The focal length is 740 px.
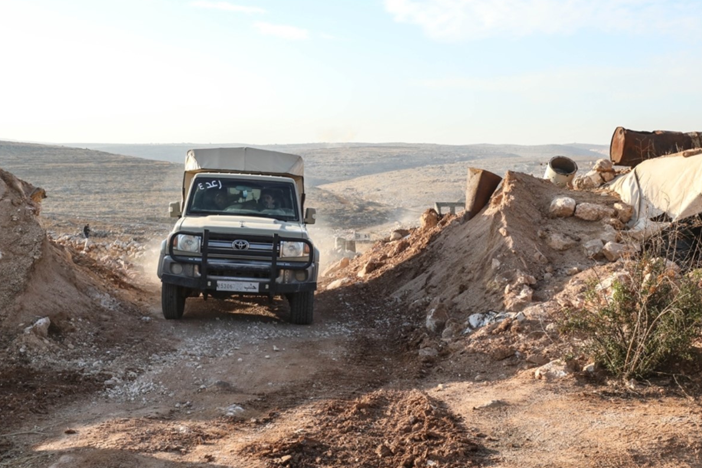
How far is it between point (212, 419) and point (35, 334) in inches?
120

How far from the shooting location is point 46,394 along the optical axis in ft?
21.0

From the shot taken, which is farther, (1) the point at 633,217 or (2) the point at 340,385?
(1) the point at 633,217

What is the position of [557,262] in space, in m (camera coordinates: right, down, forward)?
(2.69, 0.37, 9.94)

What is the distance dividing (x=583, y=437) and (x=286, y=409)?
7.58 feet

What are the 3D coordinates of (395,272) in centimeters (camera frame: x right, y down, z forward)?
(74, 64, 1259)

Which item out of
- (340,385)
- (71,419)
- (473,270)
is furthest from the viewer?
(473,270)

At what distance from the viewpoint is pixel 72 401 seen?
6321 millimetres

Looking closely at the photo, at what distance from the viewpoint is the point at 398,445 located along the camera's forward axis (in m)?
5.15

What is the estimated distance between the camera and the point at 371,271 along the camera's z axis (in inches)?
530

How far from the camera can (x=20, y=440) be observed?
5.17m

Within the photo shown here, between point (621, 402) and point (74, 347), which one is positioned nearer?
point (621, 402)

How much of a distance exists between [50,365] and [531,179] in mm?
7843

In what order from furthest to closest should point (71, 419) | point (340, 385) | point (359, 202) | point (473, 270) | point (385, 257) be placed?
1. point (359, 202)
2. point (385, 257)
3. point (473, 270)
4. point (340, 385)
5. point (71, 419)

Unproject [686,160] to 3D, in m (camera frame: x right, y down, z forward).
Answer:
(4.87, -1.07, 11.13)

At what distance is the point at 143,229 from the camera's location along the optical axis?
23.1m

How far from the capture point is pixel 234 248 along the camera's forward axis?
30.2ft

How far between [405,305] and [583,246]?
2.59 metres

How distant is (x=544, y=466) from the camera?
190 inches

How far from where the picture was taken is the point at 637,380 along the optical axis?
260 inches

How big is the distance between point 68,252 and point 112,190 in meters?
24.8

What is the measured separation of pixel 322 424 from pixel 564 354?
2.61 meters

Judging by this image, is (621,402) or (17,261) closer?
(621,402)
